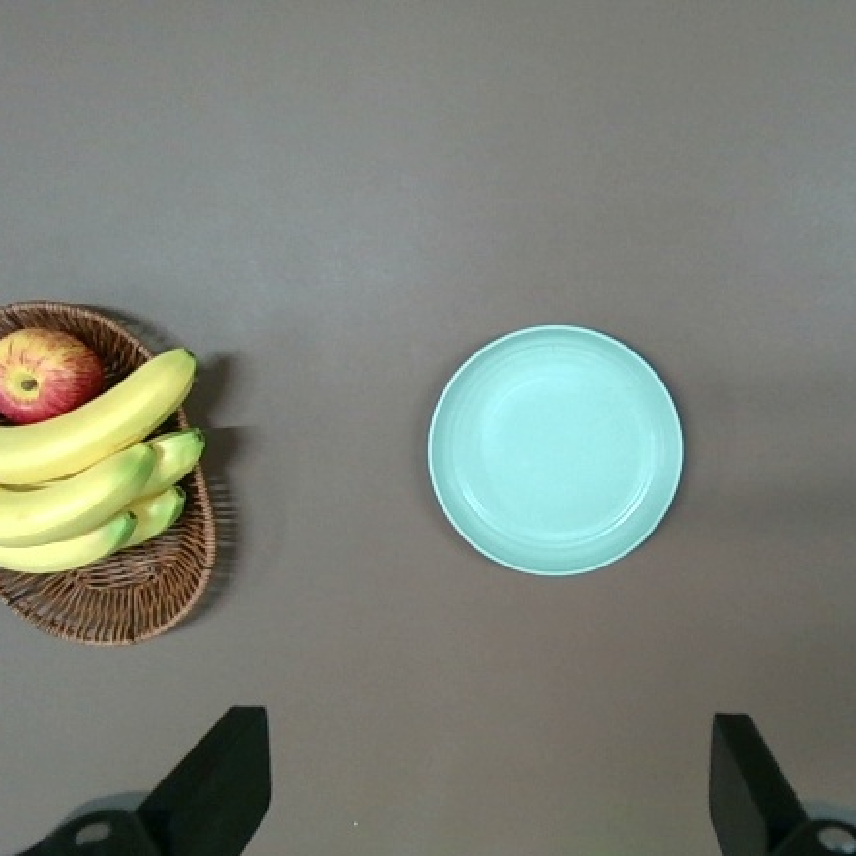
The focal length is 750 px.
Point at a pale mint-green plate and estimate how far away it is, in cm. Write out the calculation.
Location: (554, 452)
Opposite edges: (427, 451), (684, 451)
Size in the image = 684 - 427 = 257 px
True size ~ 20.1 cm
Depth = focal length * true size / size in the image = 750 * 20.1 / 257 = 58.7 cm
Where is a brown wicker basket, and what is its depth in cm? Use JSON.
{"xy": [126, 591], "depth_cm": 62.9}
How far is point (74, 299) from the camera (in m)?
0.589
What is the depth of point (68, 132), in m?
0.563
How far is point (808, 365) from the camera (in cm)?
59.9
